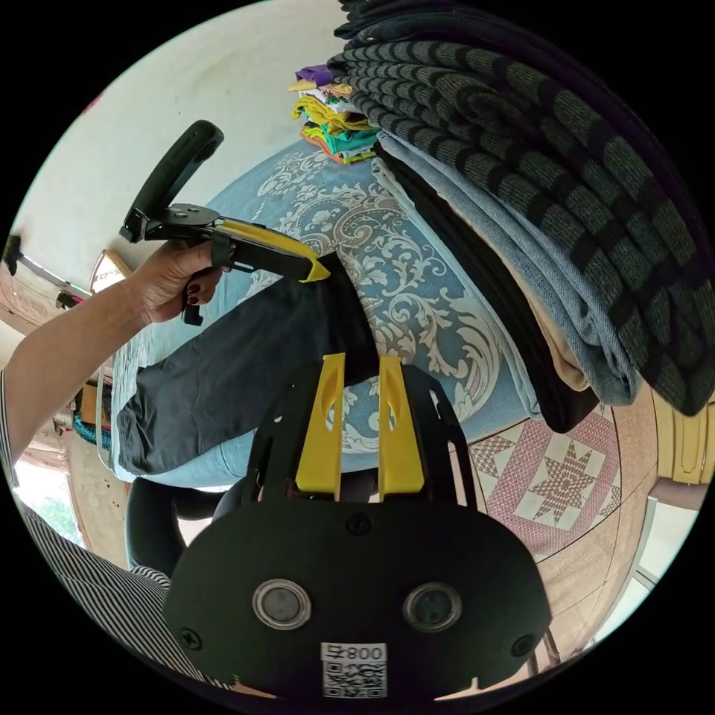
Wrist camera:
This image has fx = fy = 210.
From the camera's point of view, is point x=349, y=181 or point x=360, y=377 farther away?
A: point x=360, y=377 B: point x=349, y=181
B
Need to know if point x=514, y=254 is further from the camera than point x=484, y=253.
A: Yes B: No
B
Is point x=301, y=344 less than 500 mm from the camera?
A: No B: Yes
B
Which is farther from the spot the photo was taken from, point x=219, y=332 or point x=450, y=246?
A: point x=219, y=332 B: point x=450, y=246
A
